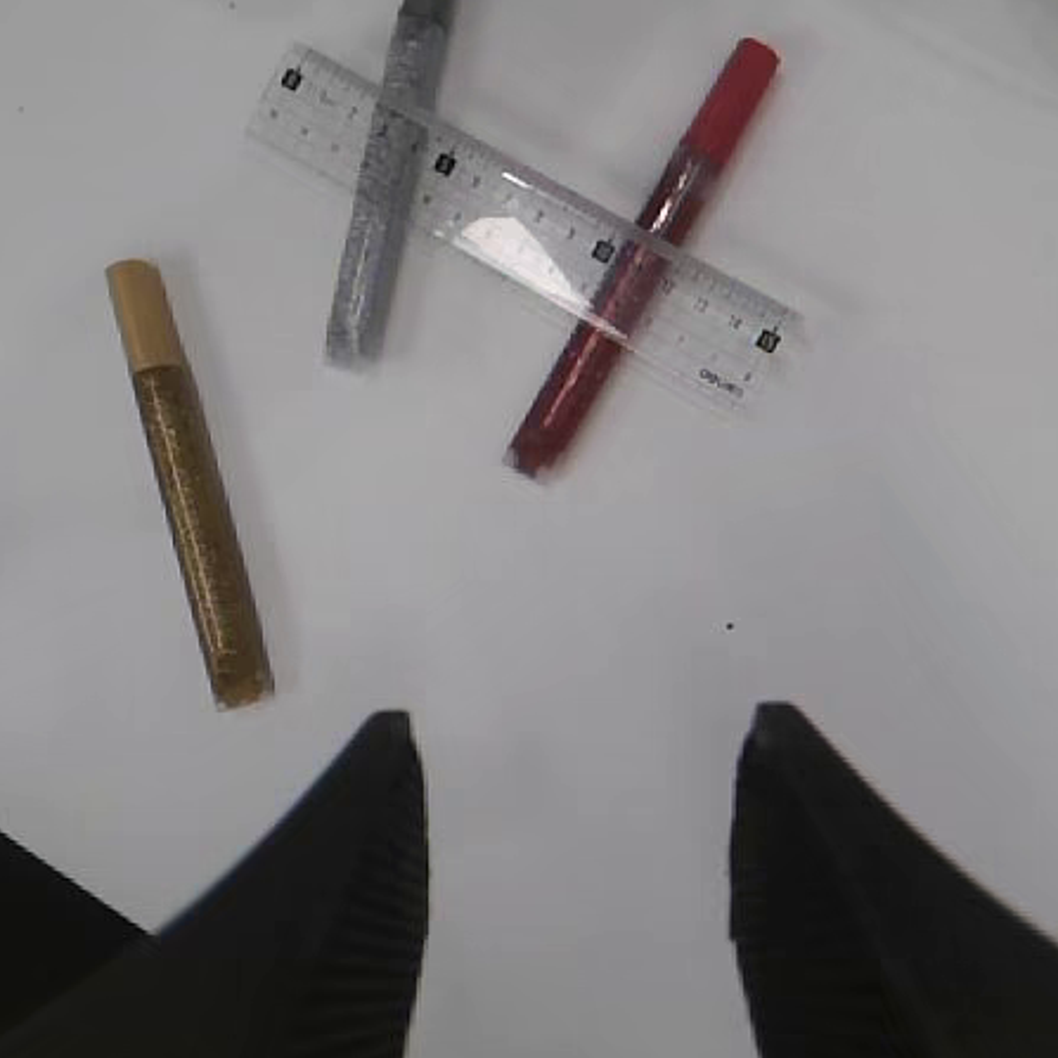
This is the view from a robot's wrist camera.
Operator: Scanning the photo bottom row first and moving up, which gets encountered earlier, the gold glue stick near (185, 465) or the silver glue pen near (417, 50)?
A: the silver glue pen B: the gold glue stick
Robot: B: the gold glue stick
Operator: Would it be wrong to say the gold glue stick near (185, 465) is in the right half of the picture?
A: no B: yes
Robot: B: yes
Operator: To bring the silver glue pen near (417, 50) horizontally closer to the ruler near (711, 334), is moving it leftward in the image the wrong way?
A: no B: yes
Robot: B: yes
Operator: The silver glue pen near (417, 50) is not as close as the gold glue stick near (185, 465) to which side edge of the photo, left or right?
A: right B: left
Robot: B: left
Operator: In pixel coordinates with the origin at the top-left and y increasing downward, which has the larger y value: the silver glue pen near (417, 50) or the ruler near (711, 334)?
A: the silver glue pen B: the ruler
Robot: B: the ruler
